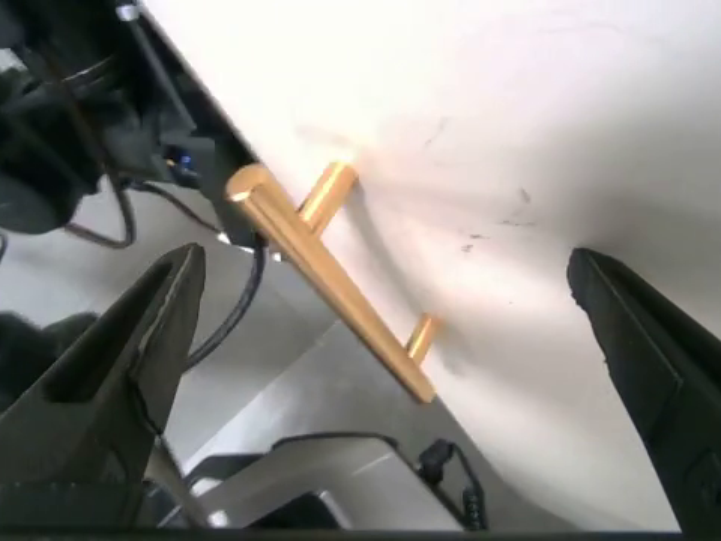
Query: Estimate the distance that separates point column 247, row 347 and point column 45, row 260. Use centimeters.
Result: 35 cm.
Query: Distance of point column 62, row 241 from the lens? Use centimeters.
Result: 62 cm.
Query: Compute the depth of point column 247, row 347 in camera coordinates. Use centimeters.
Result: 87 cm.
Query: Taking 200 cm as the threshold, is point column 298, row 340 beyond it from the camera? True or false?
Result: False.
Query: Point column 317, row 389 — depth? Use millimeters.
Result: 894 mm.
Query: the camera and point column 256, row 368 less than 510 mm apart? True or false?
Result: False.
